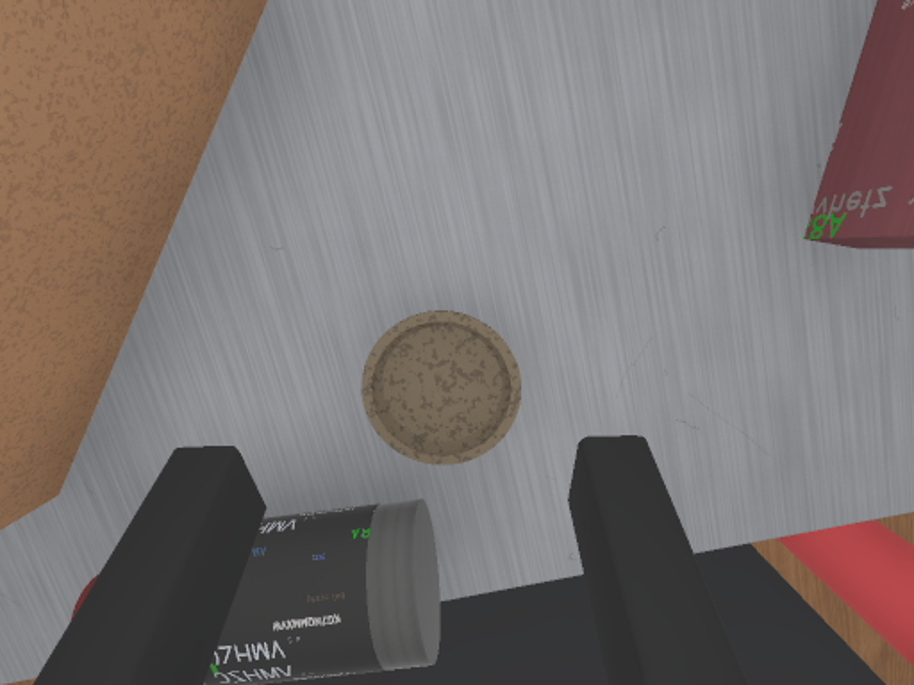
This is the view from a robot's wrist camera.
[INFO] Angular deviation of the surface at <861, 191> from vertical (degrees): 0
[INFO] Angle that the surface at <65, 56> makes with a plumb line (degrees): 0
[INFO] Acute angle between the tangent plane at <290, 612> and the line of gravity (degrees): 66
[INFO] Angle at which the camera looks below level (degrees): 79
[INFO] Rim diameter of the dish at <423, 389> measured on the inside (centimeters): 5
